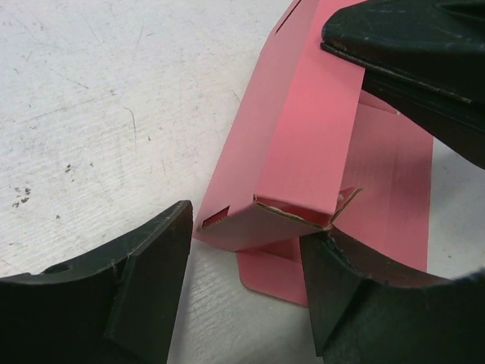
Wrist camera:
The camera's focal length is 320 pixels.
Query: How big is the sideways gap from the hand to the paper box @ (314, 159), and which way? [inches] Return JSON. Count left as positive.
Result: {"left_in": -0.9}
